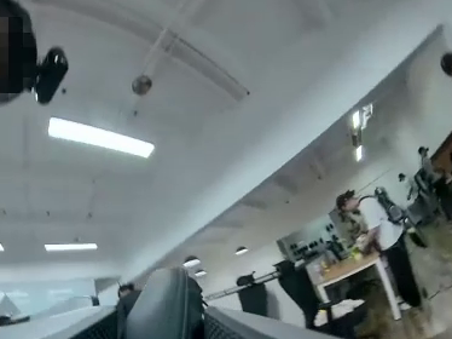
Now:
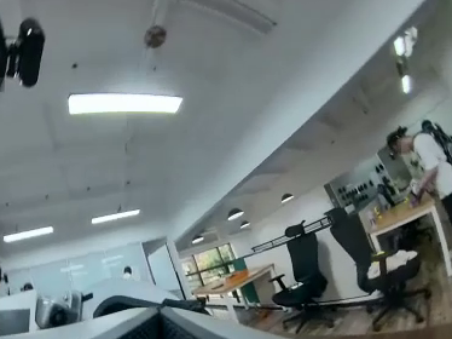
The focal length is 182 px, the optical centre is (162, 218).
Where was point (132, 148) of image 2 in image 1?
[100, 182]
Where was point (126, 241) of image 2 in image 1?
[77, 275]
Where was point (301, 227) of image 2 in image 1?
[251, 277]
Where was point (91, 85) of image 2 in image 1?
[74, 113]
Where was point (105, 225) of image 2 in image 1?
[58, 255]
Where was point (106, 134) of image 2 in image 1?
[78, 164]
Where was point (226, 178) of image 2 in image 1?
[185, 225]
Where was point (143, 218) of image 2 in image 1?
[98, 254]
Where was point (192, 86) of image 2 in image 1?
[166, 137]
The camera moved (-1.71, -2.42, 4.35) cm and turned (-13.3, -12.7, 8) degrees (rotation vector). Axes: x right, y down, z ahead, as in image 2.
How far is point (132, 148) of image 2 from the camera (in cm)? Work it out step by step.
Match in image 1: (100, 182)
Lens distortion: small
Without the rotation = (100, 182) rotated by (13.3, 12.7, -8) degrees = (132, 145)
Disparity in y = 145 - 148 = -3 px, too small to triangulate
Depth by eye ~ 351.7 cm
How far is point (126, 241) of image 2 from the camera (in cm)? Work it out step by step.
Match in image 1: (77, 275)
Lens distortion: too large to triangulate
Depth by eye ~ 538.0 cm
